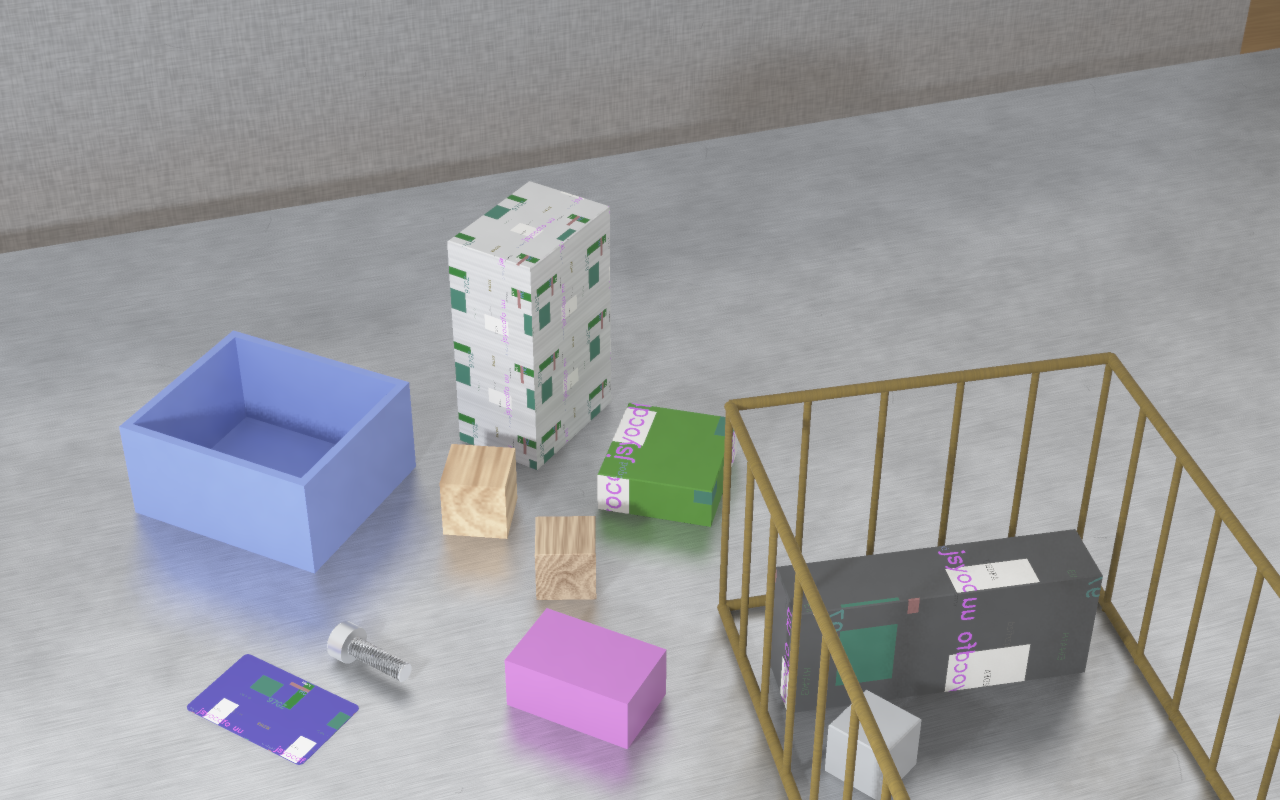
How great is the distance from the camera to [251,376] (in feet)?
4.305

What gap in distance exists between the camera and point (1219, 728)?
1.044 m

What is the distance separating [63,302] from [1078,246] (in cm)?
78.9

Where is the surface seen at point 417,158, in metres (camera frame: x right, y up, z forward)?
(-0.199, 0.216, 1.722)

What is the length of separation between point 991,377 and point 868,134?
0.611 metres

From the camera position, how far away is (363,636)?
3.746 ft

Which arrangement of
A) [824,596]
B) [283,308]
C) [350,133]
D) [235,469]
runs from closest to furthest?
1. [824,596]
2. [235,469]
3. [283,308]
4. [350,133]

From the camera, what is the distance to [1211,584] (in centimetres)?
120.1

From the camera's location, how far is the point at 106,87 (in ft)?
5.217

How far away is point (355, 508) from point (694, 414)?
0.770ft

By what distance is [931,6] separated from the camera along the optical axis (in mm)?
1811

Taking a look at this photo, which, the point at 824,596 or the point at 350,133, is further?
the point at 350,133

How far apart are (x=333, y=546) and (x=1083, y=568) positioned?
46.3 cm

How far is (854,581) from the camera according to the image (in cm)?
108.6

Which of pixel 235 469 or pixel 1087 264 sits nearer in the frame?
pixel 235 469

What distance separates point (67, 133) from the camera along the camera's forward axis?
1.601 meters

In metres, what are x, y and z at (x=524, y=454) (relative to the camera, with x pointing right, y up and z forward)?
(-0.077, -0.036, 1.291)

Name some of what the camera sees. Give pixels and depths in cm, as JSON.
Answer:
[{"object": "bin", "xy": [276, 431], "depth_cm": 132.3}, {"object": "cube", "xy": [478, 491], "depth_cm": 121.5}]
